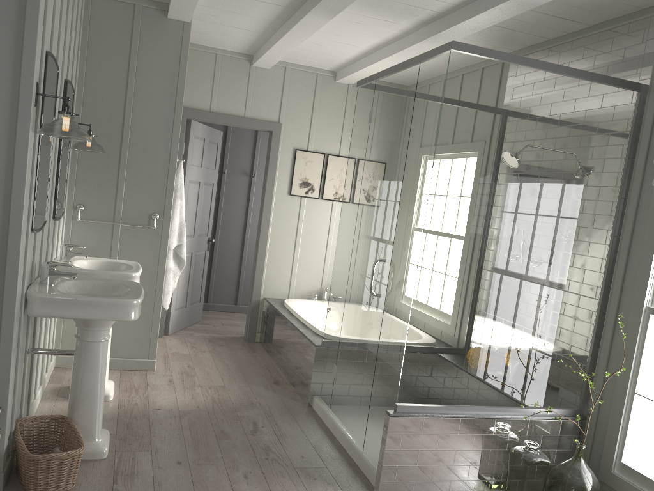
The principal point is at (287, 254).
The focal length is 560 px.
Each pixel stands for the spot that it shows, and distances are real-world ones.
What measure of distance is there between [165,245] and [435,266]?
225 centimetres

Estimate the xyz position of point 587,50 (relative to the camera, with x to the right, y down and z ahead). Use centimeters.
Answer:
(187, -127, 353)

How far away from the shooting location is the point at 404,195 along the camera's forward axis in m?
3.11

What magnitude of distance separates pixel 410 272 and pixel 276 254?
2.83 m

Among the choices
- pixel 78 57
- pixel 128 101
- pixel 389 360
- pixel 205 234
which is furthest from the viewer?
pixel 205 234

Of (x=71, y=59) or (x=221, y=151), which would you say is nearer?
(x=71, y=59)

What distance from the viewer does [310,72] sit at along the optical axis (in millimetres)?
5532

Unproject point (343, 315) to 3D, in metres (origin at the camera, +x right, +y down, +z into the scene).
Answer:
(0.38, 0.41, 3.79)

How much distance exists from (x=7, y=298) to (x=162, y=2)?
263cm

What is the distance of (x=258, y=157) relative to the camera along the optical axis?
6.83 m

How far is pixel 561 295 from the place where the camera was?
3.16 metres

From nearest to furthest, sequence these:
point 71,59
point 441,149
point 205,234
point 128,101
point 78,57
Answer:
point 441,149, point 71,59, point 78,57, point 128,101, point 205,234

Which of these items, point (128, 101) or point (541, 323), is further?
point (128, 101)

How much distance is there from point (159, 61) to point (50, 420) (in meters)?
2.63

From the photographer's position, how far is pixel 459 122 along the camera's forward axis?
2.85m

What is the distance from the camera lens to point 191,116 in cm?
527

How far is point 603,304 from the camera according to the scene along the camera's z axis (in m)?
3.22

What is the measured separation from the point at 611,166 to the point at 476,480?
189 cm

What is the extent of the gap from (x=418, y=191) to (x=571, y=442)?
173 centimetres

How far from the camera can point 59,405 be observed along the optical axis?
3598mm

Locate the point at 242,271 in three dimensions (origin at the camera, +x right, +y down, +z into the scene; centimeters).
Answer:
(-56, 21, 695)

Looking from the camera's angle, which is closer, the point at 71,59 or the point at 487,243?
the point at 487,243

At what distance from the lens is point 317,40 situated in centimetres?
460
